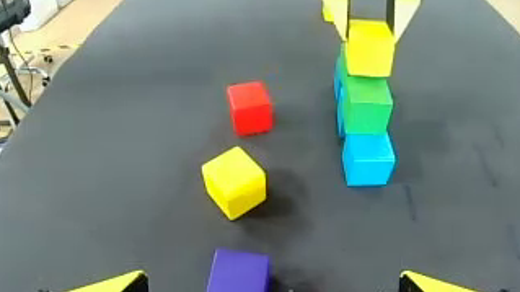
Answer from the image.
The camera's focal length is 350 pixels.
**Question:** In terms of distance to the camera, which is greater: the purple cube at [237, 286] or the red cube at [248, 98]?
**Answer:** the red cube

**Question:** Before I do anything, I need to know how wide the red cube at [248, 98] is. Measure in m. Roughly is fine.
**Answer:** approx. 0.03m

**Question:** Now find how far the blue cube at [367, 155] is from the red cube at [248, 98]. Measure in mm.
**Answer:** approx. 104mm

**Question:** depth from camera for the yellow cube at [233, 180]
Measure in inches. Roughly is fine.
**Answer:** approx. 8in

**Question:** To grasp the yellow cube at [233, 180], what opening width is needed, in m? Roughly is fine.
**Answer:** approx. 0.04m

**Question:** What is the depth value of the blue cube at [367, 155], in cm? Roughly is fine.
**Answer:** approx. 23cm

